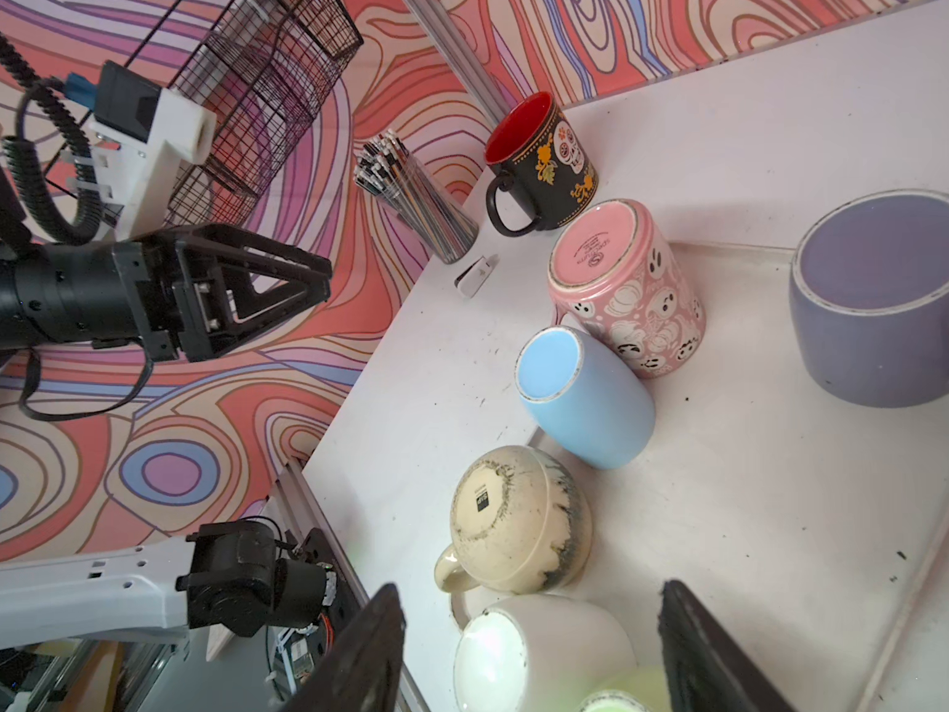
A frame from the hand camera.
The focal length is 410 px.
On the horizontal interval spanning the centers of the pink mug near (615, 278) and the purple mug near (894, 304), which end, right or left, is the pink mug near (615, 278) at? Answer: left
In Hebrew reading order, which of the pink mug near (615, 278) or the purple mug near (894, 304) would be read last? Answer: the pink mug
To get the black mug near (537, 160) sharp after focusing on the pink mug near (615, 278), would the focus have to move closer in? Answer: no
